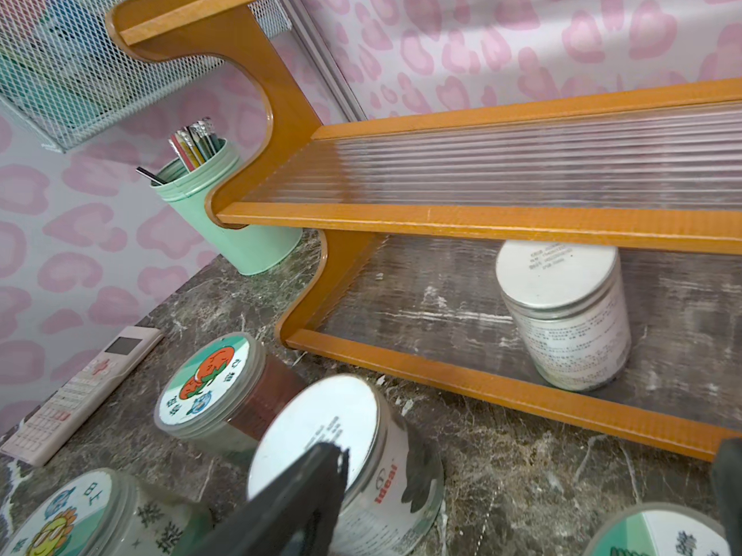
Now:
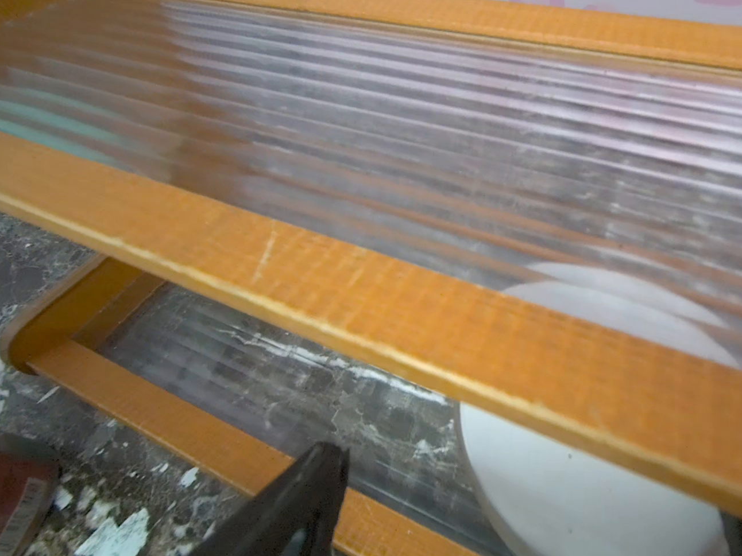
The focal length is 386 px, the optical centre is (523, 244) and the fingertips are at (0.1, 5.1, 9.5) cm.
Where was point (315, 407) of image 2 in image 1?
[440, 337]
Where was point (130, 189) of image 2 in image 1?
[354, 208]
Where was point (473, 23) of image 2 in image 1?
[500, 117]
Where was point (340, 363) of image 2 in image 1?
[449, 315]
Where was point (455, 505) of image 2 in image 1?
[524, 364]
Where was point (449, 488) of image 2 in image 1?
[519, 358]
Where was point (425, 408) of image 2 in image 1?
[501, 325]
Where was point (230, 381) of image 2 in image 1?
[390, 335]
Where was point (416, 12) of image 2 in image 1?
[467, 118]
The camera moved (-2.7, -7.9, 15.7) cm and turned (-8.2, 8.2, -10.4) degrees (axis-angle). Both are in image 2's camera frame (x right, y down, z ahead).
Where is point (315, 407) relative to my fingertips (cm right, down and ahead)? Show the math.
Same point in image 1: (440, 337)
Lens distortion: small
Without the rotation = (440, 337) rotated by (8.2, -8.2, 10.4) degrees = (372, 261)
Shift in y = 261 - 407 = -146 px
Pixels from centre = 261 - 244 = 17 px
Depth = (focal length * move down - pixels from centre * move ahead) / shift = (386 * (-7.9) - 17 * 15.7) / (-146) = (-3049.4 - 266.9) / (-146) = -3316.3 / (-146) = 22.7 cm
Right of the camera ≈ -12.3 cm
Down from the camera ≈ 8.9 cm
From the fingertips = (right, down, depth) - fingertips = (-12.3, 8.9, 22.7) - (0.1, 5.1, 9.5) = (-12.4, 3.8, 13.2) cm
If I closed now, would that point be between the fingertips? no
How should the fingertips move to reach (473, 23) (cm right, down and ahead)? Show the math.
Same point in image 1: (500, 117)
Lens distortion: small, but non-square pixels can throw off triangulation
Depth by eye ≈ 16.3 cm
Right of the camera ≈ -2.1 cm
Down from the camera ≈ -8.7 cm
From the fingertips = (right, down, depth) - fingertips = (-2.1, -8.7, 16.3) - (0.1, 5.1, 9.5) = (-2.2, -13.8, 6.8) cm
If I closed now, would that point be between the fingertips? no
